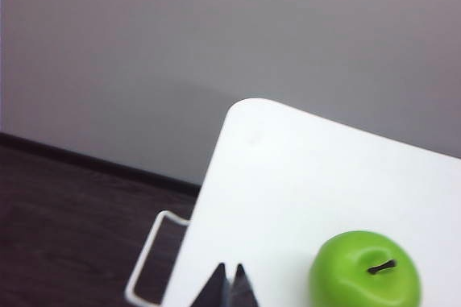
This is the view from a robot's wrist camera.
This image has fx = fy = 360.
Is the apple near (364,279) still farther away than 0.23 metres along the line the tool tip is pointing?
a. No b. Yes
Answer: a
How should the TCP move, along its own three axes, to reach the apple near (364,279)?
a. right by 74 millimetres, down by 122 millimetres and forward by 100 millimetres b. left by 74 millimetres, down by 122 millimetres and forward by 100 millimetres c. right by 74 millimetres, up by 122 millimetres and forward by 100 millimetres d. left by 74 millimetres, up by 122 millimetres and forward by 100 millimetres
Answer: a
